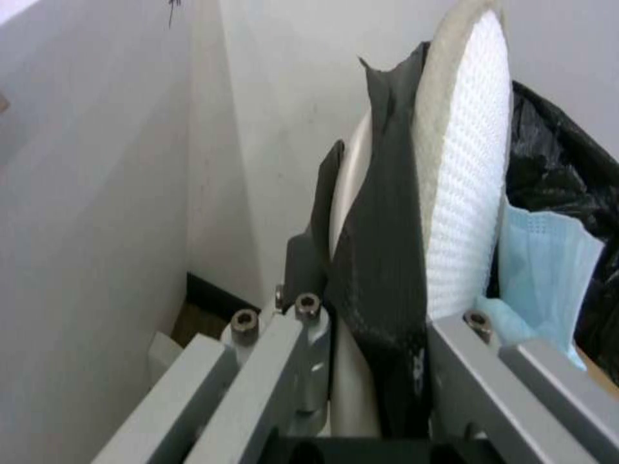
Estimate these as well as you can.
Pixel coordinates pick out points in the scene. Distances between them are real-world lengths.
Please determine how far apart the spot at pixel (x=106, y=131) and the spot at pixel (x=29, y=338) are.
Answer:
Somewhere around 3.4 inches.
The spot at pixel (x=323, y=243) — depth?
Answer:
About 4.6 inches.
Depth estimate for the spot at pixel (x=29, y=338), please.
Answer:
The spot at pixel (x=29, y=338) sits about 6.1 inches away.
Estimate how far the spot at pixel (x=323, y=243) lies from the spot at pixel (x=98, y=327) in the physical scene.
Answer:
Around 7.8 inches, point to point.
Depth check: which is nearer the camera, the spot at pixel (x=607, y=59) or the spot at pixel (x=98, y=327)?
Answer:
It's the spot at pixel (x=607, y=59).
